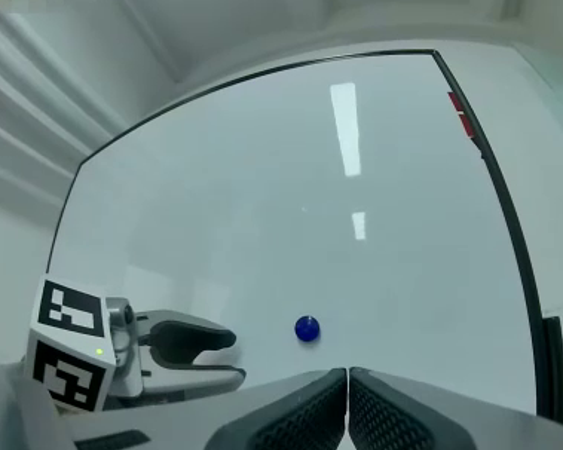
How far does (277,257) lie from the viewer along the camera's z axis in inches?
11.73

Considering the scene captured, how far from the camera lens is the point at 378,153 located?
308 millimetres

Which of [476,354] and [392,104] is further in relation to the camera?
[392,104]

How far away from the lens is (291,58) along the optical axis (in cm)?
113.8

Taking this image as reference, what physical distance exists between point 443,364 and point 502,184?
0.260 meters

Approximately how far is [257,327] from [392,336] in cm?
16.4

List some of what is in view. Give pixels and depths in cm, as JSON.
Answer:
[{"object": "magnet", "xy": [308, 331], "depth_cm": 23.9}, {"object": "whiteboard", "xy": [323, 213], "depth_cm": 29.9}]

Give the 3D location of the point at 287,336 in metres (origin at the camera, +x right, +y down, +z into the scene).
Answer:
(0.002, 0.131, 0.251)

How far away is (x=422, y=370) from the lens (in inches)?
6.94

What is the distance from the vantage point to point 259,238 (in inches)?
12.63

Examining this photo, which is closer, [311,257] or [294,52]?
[311,257]

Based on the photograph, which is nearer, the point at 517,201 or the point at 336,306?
the point at 336,306

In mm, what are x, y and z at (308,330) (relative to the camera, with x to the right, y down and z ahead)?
(26, 119, 240)

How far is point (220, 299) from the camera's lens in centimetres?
30.7

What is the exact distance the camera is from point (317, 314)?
0.248 metres

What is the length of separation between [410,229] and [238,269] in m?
0.233

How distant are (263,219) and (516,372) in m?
0.382

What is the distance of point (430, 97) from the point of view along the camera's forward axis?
32.3cm
